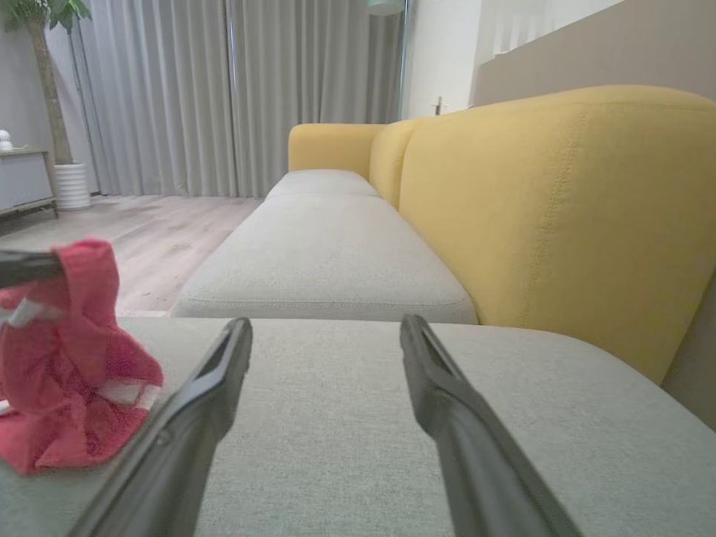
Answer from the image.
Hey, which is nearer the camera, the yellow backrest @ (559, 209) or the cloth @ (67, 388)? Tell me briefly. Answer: That's the cloth.
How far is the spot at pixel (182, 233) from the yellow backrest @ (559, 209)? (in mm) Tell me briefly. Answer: Best guess: 2250 millimeters.
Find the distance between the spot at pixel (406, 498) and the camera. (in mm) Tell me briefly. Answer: The spot at pixel (406, 498) sits about 229 millimeters away.
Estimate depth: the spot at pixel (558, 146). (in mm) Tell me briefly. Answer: The camera is 556 millimeters from the spot at pixel (558, 146).
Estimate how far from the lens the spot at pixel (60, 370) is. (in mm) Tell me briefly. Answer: Close to 224 millimeters.
